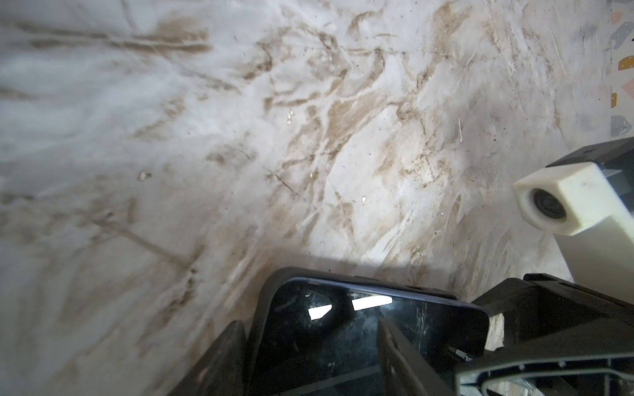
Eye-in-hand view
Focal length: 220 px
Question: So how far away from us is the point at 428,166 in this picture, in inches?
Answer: around 6.2 in

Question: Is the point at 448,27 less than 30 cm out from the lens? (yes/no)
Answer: yes

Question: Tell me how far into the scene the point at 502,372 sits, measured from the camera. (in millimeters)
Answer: around 116 mm

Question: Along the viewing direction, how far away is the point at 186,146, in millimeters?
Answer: around 87 mm

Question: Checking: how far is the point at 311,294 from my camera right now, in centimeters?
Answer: around 9.7 cm

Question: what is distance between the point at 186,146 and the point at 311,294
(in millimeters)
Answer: around 76 mm

